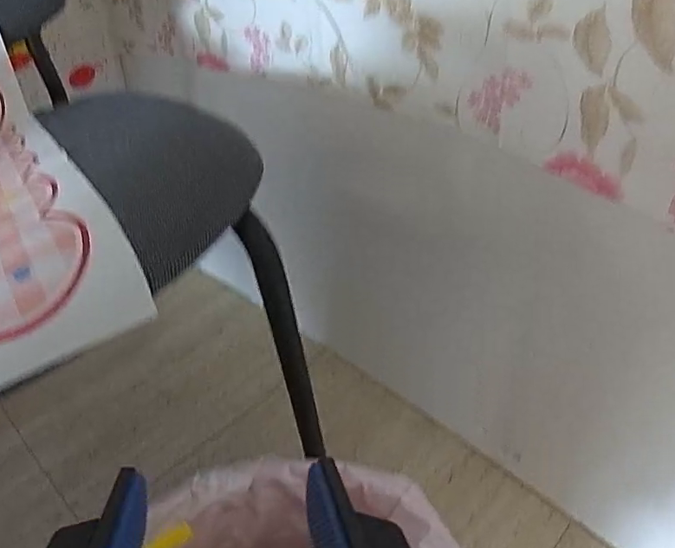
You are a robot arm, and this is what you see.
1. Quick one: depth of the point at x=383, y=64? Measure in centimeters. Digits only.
51.8
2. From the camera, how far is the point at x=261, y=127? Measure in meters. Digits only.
0.694
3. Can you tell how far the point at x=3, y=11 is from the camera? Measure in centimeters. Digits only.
42.7
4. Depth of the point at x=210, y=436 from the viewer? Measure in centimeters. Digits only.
70.7
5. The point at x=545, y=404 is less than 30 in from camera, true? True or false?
true
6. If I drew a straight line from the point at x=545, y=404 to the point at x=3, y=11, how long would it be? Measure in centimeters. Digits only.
72.8
